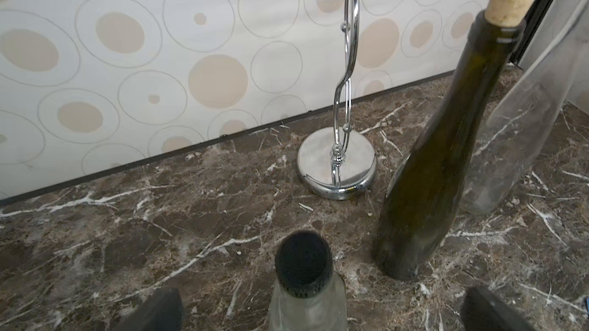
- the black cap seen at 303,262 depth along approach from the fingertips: 3.4 cm
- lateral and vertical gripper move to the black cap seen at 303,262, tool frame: left: 0.8 cm, down: 2.2 cm
